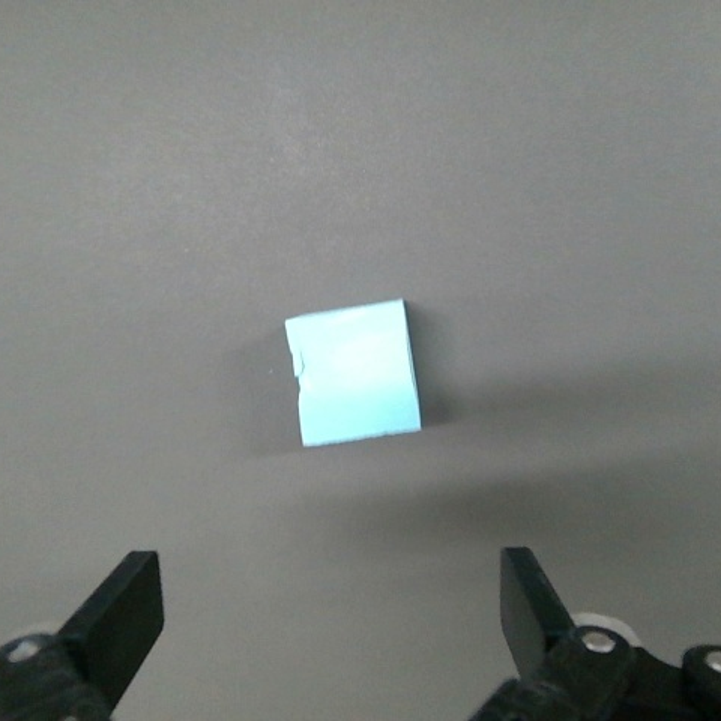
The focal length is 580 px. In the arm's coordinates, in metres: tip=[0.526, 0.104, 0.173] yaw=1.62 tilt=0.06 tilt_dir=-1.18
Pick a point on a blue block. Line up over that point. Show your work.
Blue block: pixel (350, 352)
Where the gripper would land: (368, 441)
Offset right in the picture ≈ -0.003 m
Offset up in the picture ≈ 0.057 m
Picture right, in the arm's axes = (cos(yaw), sin(yaw)) = (cos(1.62), sin(1.62)) = (-0.049, 0.999)
Picture up, in the arm's axes = (-sin(yaw), cos(yaw)) = (-0.999, -0.049)
Move = offset right · picture right + offset up · picture up = -0.003 · (-0.049, 0.999) + 0.057 · (-0.999, -0.049) = (-0.057, -0.006) m
Goal = tip + move = (0.526, 0.104) + (-0.057, -0.006) = (0.469, 0.098) m
Distance to move = √((-0.057)² + (-0.006)²) = 0.057 m
Already lined up (within 0.02 m)? 0.057 ≥ 0.02, so no
